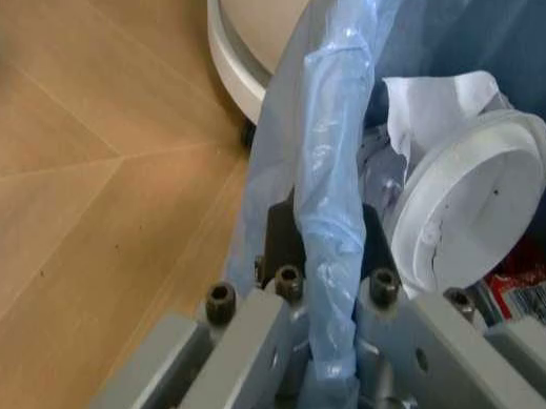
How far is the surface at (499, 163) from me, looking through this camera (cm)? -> Around 16.5cm.
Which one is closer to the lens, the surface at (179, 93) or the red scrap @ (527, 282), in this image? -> The red scrap @ (527, 282).
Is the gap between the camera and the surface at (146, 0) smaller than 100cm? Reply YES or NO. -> YES.
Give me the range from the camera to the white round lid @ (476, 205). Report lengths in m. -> Around 0.178m.
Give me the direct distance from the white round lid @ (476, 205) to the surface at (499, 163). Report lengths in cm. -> Around 2.1cm.
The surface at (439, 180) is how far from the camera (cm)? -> Around 14.9cm.
